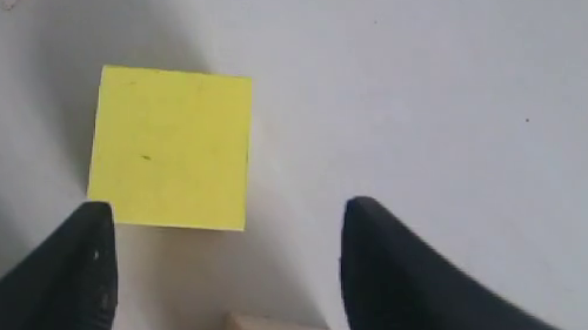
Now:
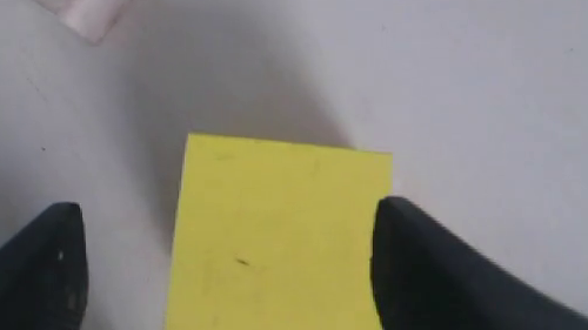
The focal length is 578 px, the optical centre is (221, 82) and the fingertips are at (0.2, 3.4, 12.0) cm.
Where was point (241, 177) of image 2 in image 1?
[146, 97]
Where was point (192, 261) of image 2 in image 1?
[108, 158]
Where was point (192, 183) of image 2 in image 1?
[107, 101]
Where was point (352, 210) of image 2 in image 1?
[225, 119]
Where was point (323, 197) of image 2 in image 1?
[205, 110]
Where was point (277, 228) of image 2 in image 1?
[172, 132]
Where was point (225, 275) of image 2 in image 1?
[133, 167]
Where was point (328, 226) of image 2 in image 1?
[209, 130]
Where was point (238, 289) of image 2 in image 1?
[143, 177]
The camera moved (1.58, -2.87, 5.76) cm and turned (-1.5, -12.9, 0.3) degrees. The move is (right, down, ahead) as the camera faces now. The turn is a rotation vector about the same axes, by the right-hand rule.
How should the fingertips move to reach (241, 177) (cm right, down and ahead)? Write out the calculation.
Same point in image 1: (146, 97)
Lens distortion: small
With the camera's turn undone = (146, 97) rotated by (1.5, 12.9, -0.3) degrees = (277, 82)
Disparity in y = 82 - 177 = -95 px
Pixels from centre = 82 - 82 = 0 px
Depth = (focal length * move down - pixels from centre * move ahead) / disparity = (578 * (-2.87) - 0 * 5.76) / (-95) = (-1658.86 - 0) / (-95) = -1658.86 / (-95) = 17.5 cm
Right of the camera = (x - centre x) * depth / focal length = (241 - 221) * 17.5 / 578 = 0.6 cm
Down from the camera = (y - centre y) * depth / focal length = (177 - 82) * 17.5 / 578 = 2.9 cm
From the fingertips = (right, down, depth) - fingertips = (0.6, 2.9, 17.5) - (0.2, 3.4, 12.0) = (0.4, -0.5, 5.5) cm
Is that point where the fingertips would close? no
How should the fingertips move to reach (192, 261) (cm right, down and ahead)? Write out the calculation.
Same point in image 1: (108, 158)
Lens distortion: small
With the camera's turn undone = (108, 158) rotated by (1.5, 12.9, -0.3) degrees = (240, 142)
Disparity in y = 142 - 261 = -119 px
Pixels from centre = 142 - 82 = 60 px
Depth = (focal length * move down - pixels from centre * move ahead) / disparity = (578 * (-2.87) - 60 * 5.76) / (-119) = (-1658.86 - 345.6) / (-119) = -2004.46 / (-119) = 16.8 cm
Right of the camera = (x - centre x) * depth / focal length = (192 - 221) * 16.8 / 578 = -0.8 cm
Down from the camera = (y - centre y) * depth / focal length = (261 - 82) * 16.8 / 578 = 5.2 cm
From the fingertips = (right, down, depth) - fingertips = (-0.8, 5.2, 16.8) - (0.2, 3.4, 12.0) = (-1.0, 1.8, 4.8) cm
Is that point where the fingertips would close? no
